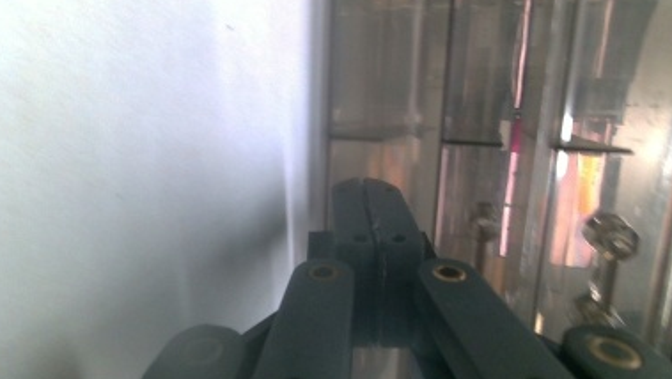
How far is the drawer box @ (500, 108) from me, looking through this camera? In cm, please.

11.6 centimetres

Checking: how far is the surface at (132, 316) from my camera right now? In cm, please.

6.4 centimetres

In this picture, how far from the camera is the surface at (211, 255)? In cm, please.

8.2 centimetres

Could you work out the distance between the surface at (98, 231) and the drawer box @ (500, 108)? In cm, please.

10.8 centimetres

depth of the surface at (190, 360)
In cm, please.

4.8 centimetres

